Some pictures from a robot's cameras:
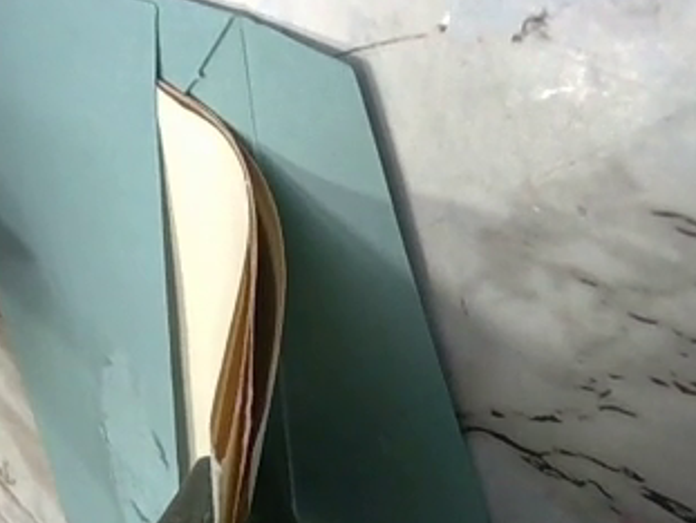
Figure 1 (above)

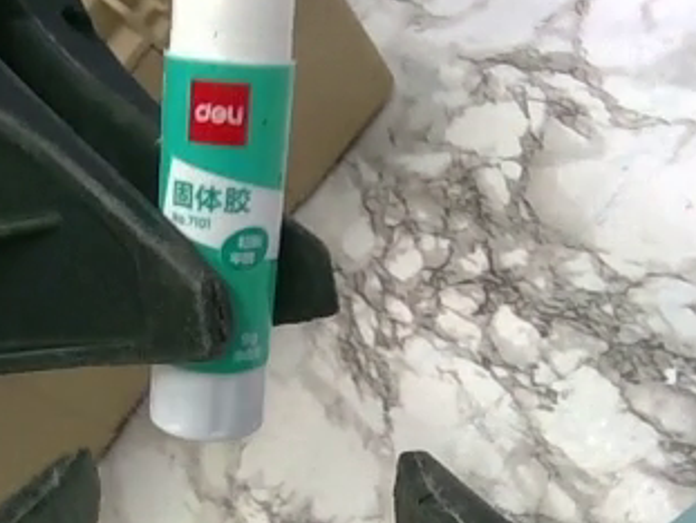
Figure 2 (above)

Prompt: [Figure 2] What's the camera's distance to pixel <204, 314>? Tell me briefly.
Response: Pixel <204, 314> sits about 12.6 centimetres away.

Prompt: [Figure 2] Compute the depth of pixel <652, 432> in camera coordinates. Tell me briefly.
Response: That's 40.9 centimetres.

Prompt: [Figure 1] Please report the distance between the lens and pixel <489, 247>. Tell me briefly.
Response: 8.8 centimetres or so.

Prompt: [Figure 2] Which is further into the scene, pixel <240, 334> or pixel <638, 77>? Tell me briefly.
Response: Pixel <638, 77> is the farther one.

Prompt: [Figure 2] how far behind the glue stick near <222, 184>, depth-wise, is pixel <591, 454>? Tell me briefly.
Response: Around 28.9 centimetres deeper.

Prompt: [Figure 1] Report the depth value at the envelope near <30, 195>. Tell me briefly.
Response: Estimated at 16.9 centimetres.

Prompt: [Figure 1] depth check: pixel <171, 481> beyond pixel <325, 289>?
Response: yes

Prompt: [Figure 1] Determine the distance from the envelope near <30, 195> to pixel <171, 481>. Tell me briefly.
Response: Straight line: 6.5 centimetres.

